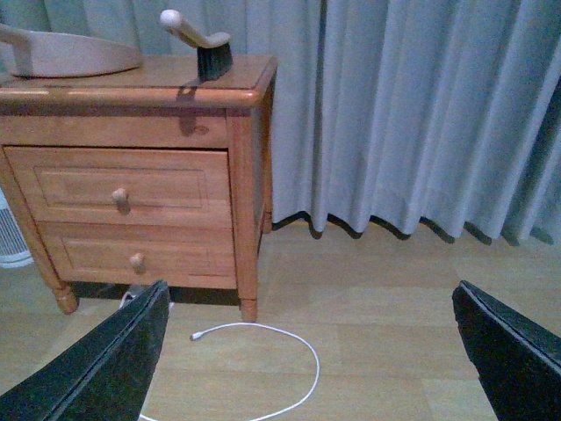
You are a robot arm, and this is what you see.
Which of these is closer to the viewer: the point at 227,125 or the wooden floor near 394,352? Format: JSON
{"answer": "point at 227,125"}
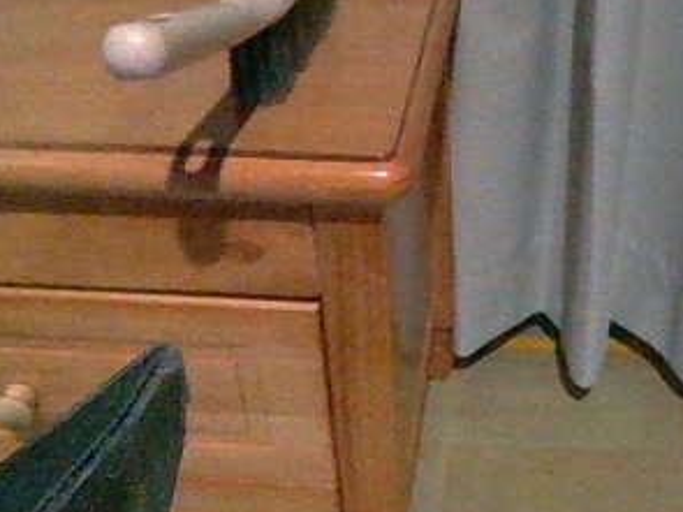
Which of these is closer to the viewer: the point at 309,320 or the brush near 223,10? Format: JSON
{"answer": "brush near 223,10"}
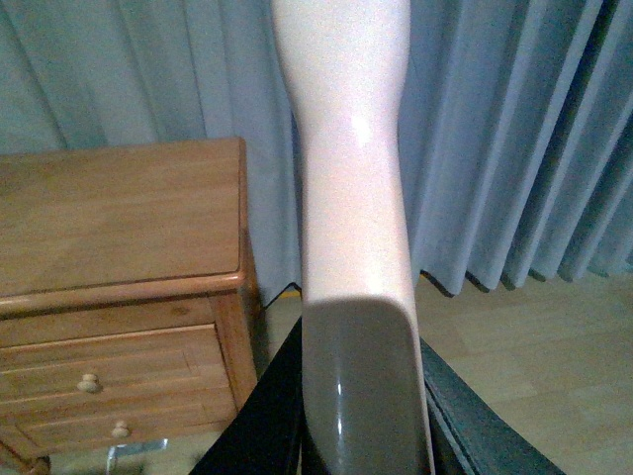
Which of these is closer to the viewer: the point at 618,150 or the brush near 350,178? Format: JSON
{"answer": "brush near 350,178"}
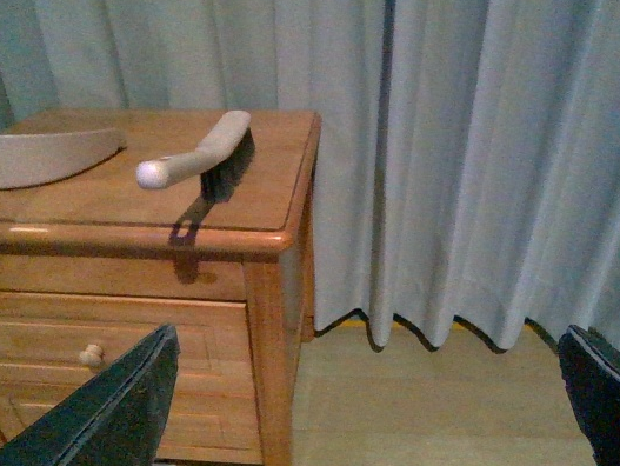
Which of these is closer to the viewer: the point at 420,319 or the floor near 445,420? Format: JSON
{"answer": "floor near 445,420"}
